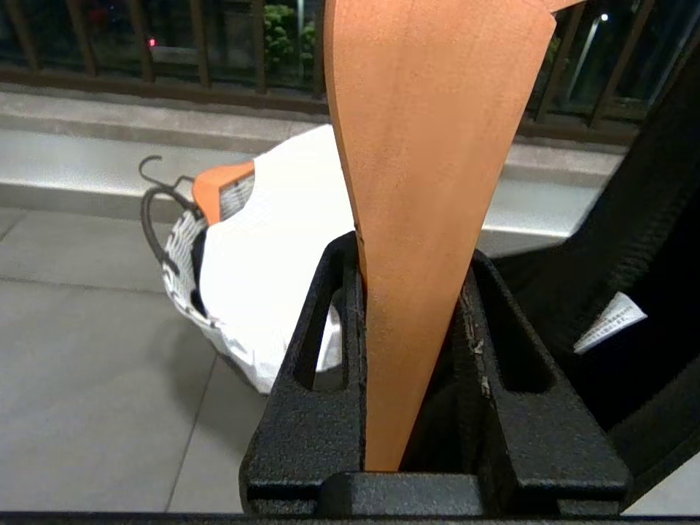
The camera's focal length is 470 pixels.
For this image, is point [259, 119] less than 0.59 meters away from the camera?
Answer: no
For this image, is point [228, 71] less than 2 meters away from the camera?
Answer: yes
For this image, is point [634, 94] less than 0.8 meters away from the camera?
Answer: no
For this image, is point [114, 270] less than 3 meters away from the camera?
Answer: yes
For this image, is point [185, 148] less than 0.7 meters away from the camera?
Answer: no
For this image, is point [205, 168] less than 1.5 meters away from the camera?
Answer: yes
